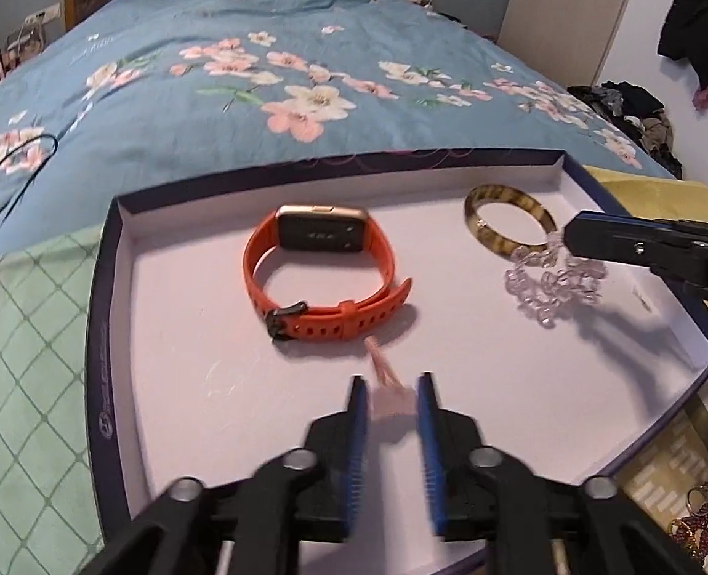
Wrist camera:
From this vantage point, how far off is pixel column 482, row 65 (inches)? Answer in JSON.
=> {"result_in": 31.3}
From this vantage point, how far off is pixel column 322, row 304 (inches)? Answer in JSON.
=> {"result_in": 6.5}
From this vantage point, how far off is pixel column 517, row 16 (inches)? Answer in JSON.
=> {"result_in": 71.5}
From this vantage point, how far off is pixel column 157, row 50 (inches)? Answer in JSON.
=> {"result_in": 20.3}
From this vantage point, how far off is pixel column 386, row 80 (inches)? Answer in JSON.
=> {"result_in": 24.2}
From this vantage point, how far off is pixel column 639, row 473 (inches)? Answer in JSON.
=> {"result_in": 4.8}
